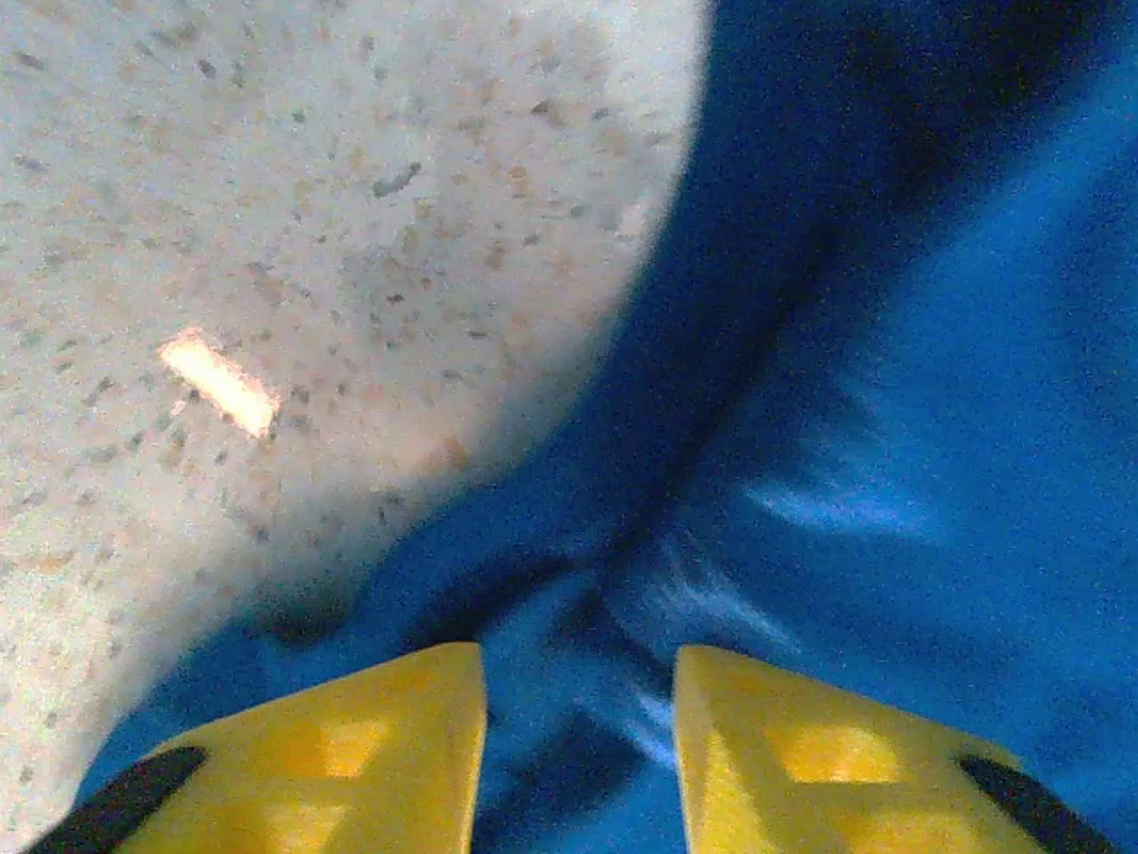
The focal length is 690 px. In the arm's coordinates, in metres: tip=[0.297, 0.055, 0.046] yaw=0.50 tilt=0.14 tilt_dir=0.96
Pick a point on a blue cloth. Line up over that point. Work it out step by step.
Blue cloth: at (843, 461)
Where the gripper would land: (560, 564)
Offset right in the image ≈ 0.042 m
Offset up in the image ≈ 0.023 m
Image right, in the arm's axes = (cos(yaw), sin(yaw)) = (cos(0.50), sin(0.50)) = (0.878, 0.479)
Image up, in the arm's axes = (-sin(yaw), cos(yaw)) = (-0.479, 0.878)
Move = offset right × image right + offset up × image up = 0.042 × (0.878, 0.479) + 0.023 × (-0.479, 0.878) = (0.026, 0.040) m
Target = tip + move = (0.297, 0.055) + (0.026, 0.040) = (0.323, 0.095) m
Distance to move = √(0.026² + 0.040²) = 0.048 m
Lined up to begin with (within 0.02 m)? 0.048 ≥ 0.02, so no
